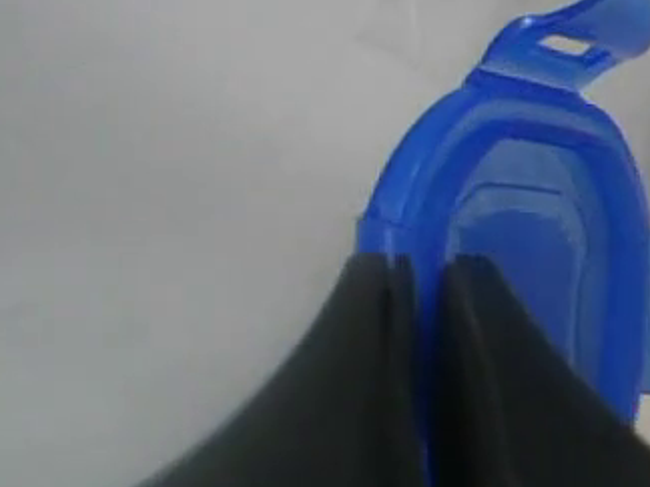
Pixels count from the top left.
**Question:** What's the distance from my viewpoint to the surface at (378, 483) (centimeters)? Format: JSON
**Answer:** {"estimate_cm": 7.1}

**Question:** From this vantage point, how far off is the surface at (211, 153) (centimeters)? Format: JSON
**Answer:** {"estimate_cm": 39.9}

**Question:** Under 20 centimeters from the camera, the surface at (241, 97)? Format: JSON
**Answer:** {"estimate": false}

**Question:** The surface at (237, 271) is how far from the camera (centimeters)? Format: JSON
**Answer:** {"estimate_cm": 40.9}

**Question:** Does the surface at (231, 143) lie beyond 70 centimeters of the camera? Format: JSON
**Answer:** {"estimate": false}

